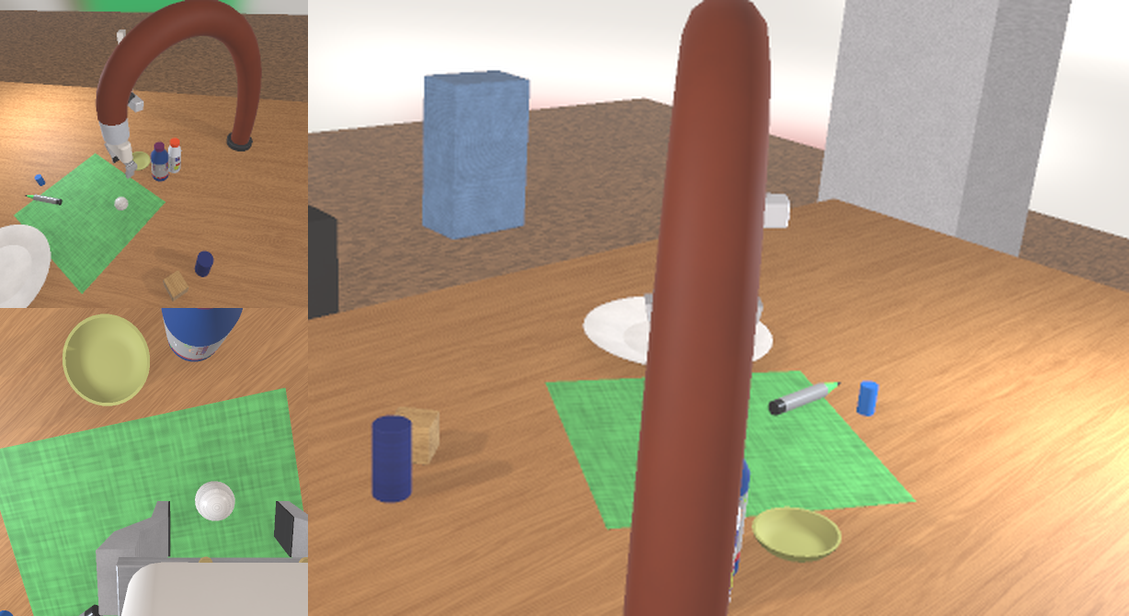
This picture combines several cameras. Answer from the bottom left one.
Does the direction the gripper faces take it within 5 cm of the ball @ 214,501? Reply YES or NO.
YES.
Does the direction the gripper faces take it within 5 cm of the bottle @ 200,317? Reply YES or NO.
NO.
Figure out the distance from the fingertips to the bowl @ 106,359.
About 20.5 cm straight-line.
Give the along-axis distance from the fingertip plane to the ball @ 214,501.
10.9 cm from the fingertips.
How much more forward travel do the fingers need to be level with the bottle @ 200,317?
Approximately 3.2 cm.
